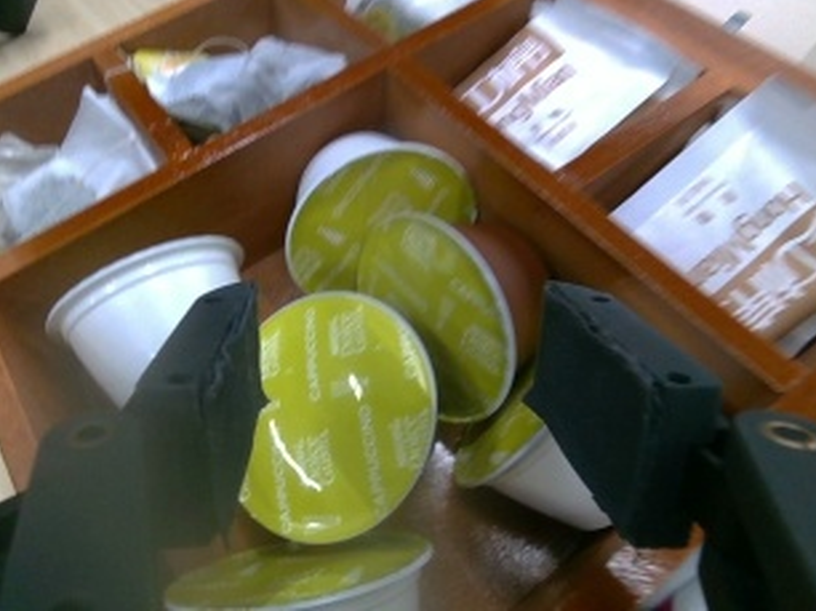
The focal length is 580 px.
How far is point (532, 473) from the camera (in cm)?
12.1
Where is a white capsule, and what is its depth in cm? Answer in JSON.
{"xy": [145, 313], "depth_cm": 13.6}
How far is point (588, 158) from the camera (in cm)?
14.0
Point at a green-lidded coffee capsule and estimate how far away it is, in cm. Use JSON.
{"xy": [340, 417], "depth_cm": 12.3}
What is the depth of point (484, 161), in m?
0.149
